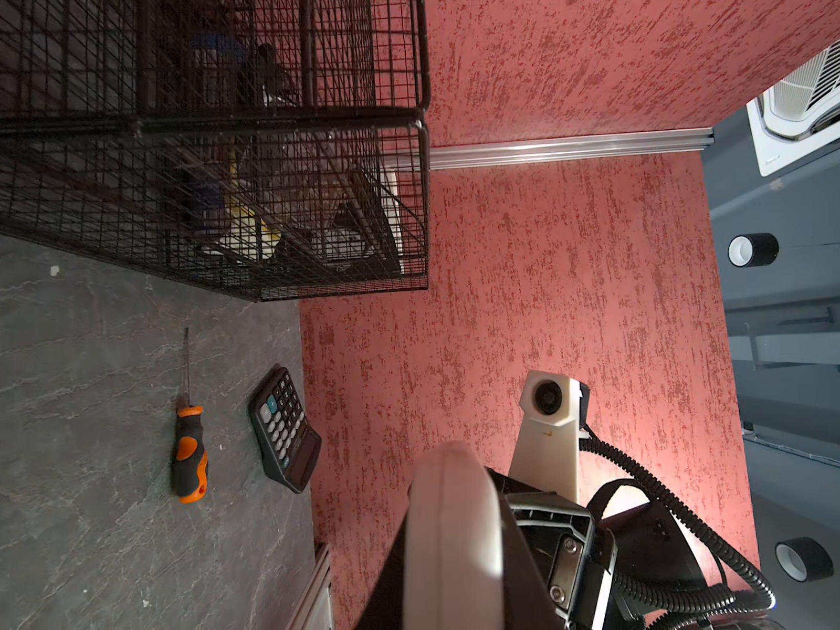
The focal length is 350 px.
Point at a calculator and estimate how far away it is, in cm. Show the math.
Position in the image: (287, 438)
Opposite edges: (260, 388), (307, 483)
Size in the image = √((307 - 260)² + (483 - 388)²) = 106 px
Real size ≈ 15.2 cm
Distance = focal length · real size / size in the image = 350 · 15.2 / 106 = 50.2 cm
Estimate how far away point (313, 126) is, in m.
0.132
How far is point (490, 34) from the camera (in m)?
0.480
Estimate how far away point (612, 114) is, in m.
0.713
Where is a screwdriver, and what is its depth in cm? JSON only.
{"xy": [189, 475], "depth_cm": 31.7}
